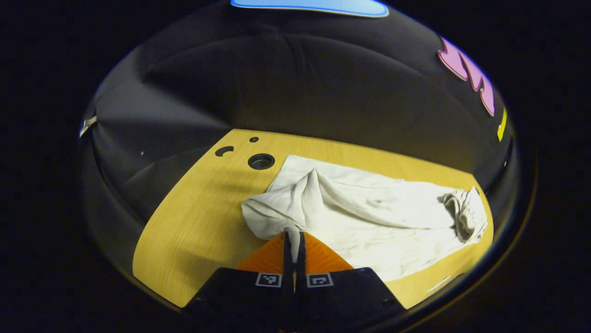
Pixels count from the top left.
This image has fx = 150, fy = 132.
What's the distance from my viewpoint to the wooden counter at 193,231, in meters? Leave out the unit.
0.155

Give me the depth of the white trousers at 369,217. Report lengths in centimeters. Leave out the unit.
18.6

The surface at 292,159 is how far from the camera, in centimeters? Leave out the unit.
30.1

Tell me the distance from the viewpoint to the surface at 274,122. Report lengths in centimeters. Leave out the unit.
33.9

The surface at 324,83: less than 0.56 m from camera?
Yes.

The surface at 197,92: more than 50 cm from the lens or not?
No.

